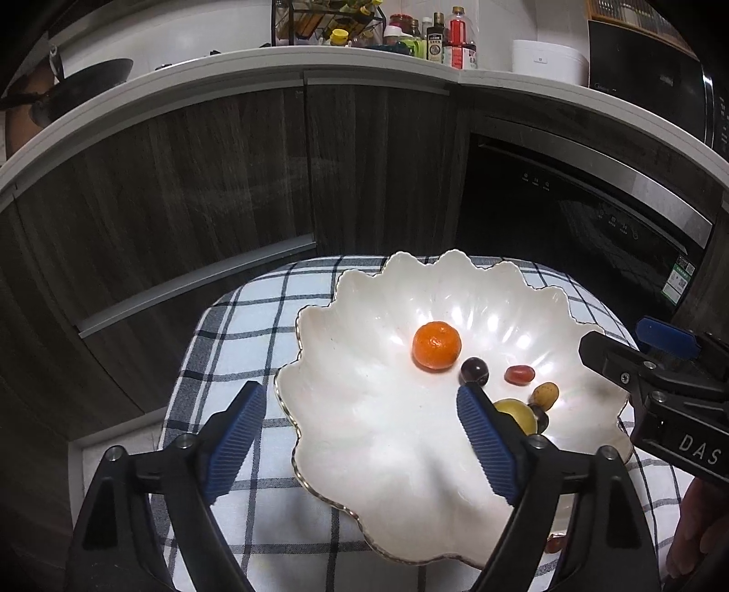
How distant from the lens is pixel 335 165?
0.494 meters

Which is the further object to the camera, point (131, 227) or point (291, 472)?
point (131, 227)

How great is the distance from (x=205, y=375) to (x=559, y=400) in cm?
34.0

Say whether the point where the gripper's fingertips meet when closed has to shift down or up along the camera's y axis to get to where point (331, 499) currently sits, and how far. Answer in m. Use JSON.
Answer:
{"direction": "down", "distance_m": 0.062}

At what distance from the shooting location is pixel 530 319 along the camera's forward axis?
25.3 cm

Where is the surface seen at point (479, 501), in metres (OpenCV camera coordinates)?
(0.086, 0.137, 0.153)

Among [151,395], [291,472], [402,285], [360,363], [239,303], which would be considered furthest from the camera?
[151,395]

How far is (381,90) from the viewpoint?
0.431 meters

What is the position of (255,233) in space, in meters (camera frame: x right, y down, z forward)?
(-0.202, -0.149, 0.500)

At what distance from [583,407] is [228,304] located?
0.397 m

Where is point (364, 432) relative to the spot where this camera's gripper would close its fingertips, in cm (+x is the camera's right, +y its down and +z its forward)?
(0.3, 5.8, 6.9)

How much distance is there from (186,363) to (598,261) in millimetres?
683

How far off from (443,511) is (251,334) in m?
0.246

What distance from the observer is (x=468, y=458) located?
0.598ft

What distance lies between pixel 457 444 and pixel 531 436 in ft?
0.459

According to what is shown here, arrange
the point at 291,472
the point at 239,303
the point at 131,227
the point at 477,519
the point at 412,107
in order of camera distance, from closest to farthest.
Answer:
the point at 477,519 < the point at 291,472 < the point at 239,303 < the point at 131,227 < the point at 412,107

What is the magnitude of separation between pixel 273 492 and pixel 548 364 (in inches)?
10.70

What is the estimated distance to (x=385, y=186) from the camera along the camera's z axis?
1.921 ft

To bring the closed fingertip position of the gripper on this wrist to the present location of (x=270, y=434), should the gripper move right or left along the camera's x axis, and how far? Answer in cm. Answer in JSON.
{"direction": "left", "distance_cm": 7.2}

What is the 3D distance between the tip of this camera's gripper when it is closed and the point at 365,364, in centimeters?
11.7

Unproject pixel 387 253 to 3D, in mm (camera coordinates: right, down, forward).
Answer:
(73, -147, 715)

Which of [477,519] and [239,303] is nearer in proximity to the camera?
[477,519]

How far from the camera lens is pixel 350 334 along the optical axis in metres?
0.245

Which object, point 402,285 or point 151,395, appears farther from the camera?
point 151,395

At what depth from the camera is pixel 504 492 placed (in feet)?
0.208

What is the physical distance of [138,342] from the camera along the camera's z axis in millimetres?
465

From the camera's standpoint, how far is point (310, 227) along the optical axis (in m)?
0.557
